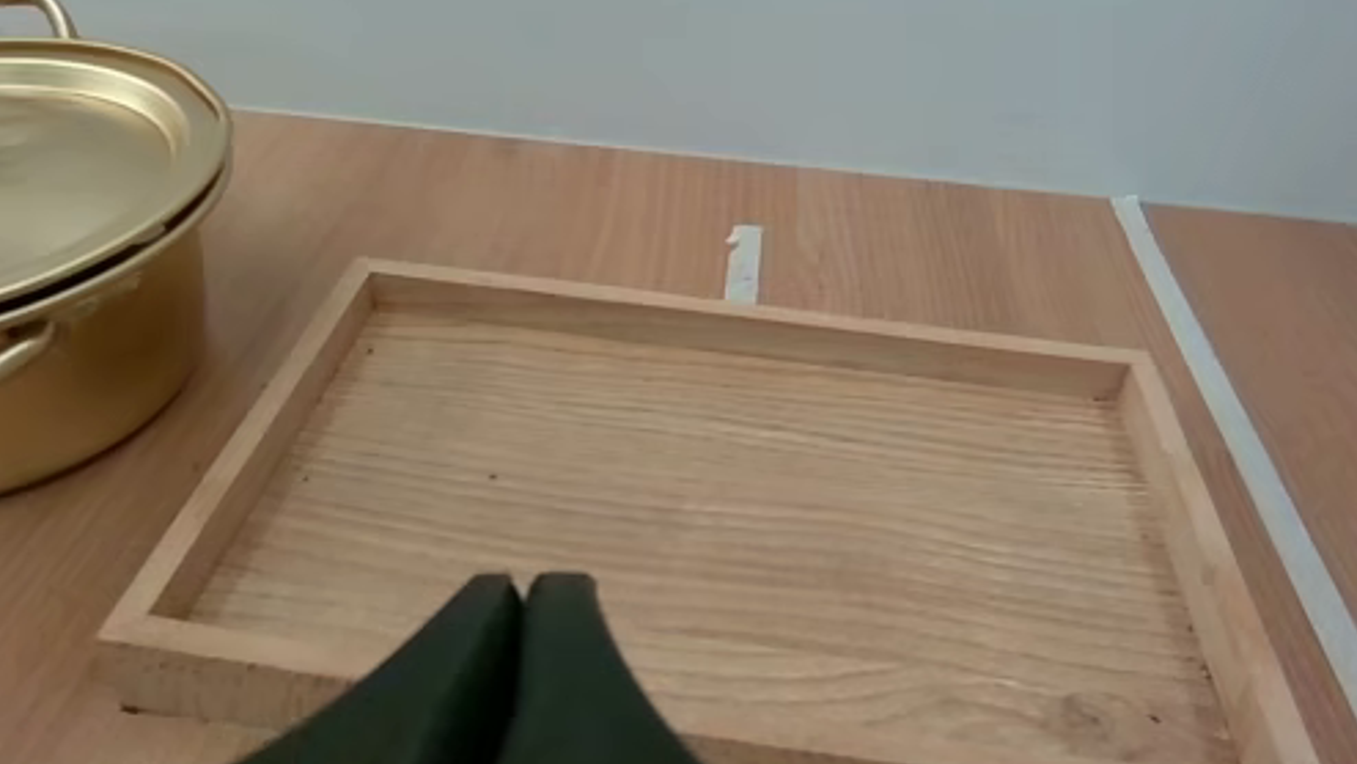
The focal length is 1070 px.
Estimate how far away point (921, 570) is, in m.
0.277
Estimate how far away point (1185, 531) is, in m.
0.278
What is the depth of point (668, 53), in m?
0.457
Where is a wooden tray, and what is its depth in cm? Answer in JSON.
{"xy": [913, 567], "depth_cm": 27.8}
